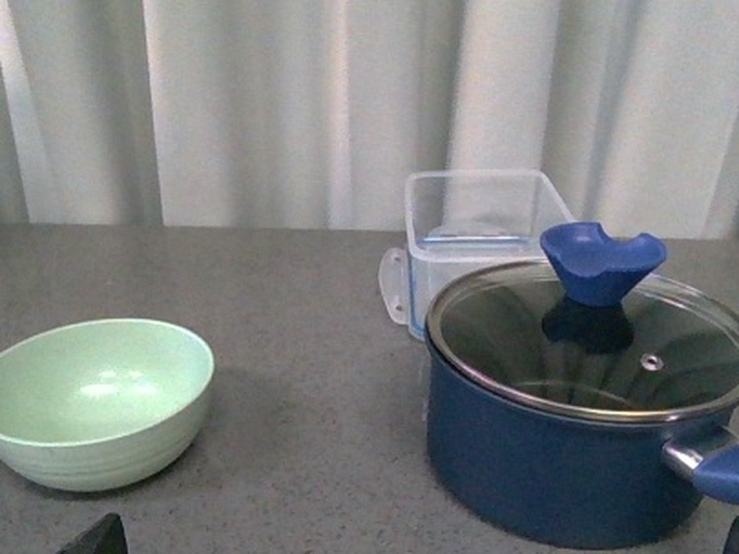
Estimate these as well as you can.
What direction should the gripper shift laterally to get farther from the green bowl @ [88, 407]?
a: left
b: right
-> b
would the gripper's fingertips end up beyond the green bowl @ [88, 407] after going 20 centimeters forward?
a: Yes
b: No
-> b
